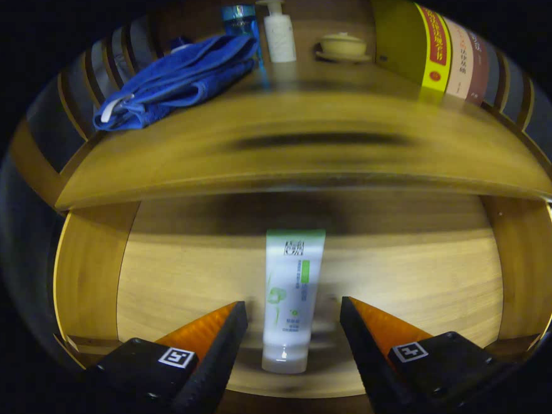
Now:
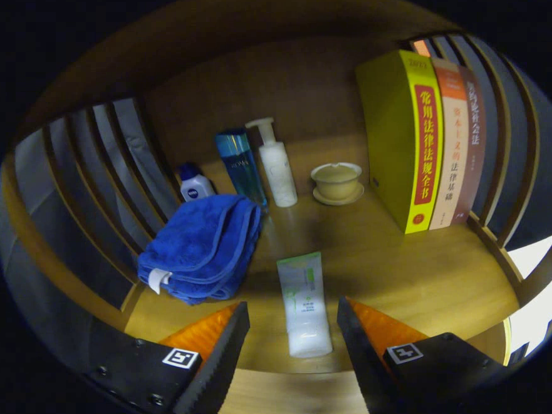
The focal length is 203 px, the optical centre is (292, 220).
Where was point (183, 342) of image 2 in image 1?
on the gripper
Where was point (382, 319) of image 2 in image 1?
on the gripper
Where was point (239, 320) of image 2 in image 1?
on the gripper
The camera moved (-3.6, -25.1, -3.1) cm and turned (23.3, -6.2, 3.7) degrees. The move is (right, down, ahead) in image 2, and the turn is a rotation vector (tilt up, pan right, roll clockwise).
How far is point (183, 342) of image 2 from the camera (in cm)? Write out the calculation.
Same point in image 1: it moves with the camera, so can't triangulate
Estimated depth ≈ 7.8 cm
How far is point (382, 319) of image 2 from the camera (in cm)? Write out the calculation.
Same point in image 1: it moves with the camera, so can't triangulate
Estimated depth ≈ 10.2 cm
